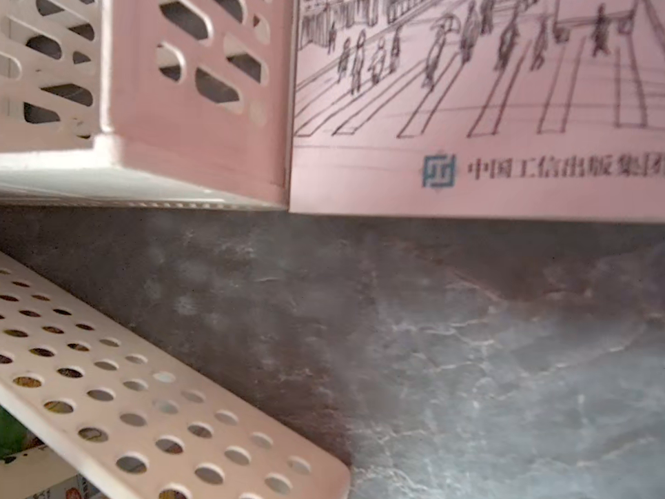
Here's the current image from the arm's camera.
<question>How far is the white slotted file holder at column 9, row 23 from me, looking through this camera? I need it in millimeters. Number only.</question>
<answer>154</answer>
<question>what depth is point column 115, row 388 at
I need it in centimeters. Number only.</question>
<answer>14</answer>
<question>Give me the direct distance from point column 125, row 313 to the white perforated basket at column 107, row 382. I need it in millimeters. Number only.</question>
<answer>65</answer>
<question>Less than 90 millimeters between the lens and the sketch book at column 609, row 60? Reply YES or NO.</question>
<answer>NO</answer>
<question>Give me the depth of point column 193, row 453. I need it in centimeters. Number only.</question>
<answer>12</answer>
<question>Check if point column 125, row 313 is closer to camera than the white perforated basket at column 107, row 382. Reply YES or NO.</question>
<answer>NO</answer>
